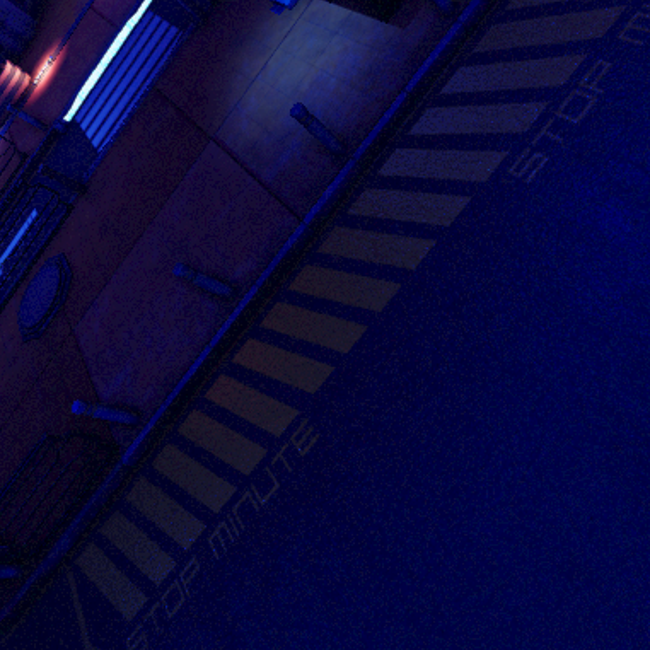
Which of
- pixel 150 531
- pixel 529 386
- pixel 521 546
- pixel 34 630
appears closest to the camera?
pixel 521 546

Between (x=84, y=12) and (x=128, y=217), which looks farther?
(x=84, y=12)

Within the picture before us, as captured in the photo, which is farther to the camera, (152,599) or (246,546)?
(152,599)

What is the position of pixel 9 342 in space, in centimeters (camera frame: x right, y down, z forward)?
(-744, 41, 1397)

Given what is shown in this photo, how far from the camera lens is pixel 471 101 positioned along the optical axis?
7.52 metres

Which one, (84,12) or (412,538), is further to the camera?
(84,12)

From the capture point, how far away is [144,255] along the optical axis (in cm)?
1137

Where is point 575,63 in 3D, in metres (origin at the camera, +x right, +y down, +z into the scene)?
(3.20, -3.31, 6.63)

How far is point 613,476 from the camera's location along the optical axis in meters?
4.88

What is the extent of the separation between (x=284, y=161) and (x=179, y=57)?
19.7 ft

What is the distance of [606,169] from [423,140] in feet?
9.07

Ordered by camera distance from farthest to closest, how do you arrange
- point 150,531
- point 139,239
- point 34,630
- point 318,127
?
point 139,239
point 34,630
point 150,531
point 318,127

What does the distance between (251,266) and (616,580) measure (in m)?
6.67

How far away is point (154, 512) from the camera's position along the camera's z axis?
29.1ft

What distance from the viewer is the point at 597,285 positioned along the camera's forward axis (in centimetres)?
555

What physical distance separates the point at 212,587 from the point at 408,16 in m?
9.06

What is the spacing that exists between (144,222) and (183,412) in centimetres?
461

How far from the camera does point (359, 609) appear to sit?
20.0 feet

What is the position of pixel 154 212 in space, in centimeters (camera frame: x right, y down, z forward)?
(-343, -231, 1170)

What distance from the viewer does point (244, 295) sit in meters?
8.93

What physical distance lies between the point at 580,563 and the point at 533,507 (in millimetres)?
649

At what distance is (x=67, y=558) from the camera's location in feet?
32.5

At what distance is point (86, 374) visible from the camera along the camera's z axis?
36.8 feet
